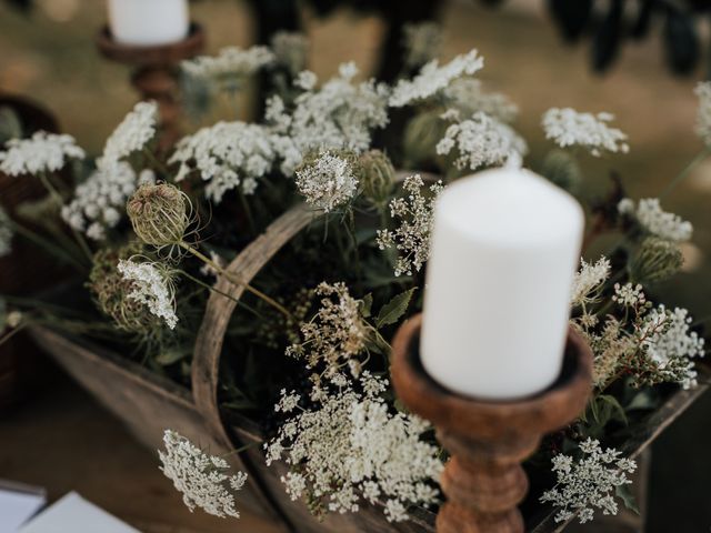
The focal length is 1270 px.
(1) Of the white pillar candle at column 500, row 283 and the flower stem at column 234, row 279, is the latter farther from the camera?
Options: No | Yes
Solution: Yes
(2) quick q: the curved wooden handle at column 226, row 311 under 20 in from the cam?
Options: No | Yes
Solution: No
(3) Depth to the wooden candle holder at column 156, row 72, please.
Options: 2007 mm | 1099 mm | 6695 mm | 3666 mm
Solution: 1099 mm
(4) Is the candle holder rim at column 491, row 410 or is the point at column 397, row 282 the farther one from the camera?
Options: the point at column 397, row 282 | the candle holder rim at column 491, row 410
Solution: the point at column 397, row 282
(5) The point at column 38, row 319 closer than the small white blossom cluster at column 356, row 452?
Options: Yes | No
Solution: No
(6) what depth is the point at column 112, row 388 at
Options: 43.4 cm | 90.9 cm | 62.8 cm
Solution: 90.9 cm
